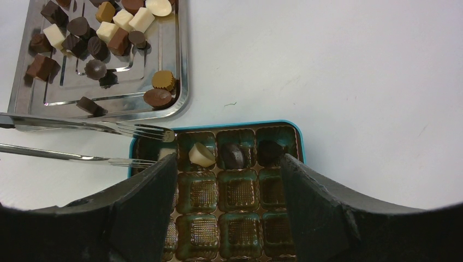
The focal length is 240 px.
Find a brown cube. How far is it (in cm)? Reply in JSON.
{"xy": [41, 68], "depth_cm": 34.1}
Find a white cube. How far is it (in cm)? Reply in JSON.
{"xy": [143, 18], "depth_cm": 34.9}
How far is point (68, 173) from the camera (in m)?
0.309
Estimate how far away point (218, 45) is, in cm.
34.6
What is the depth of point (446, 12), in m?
0.333
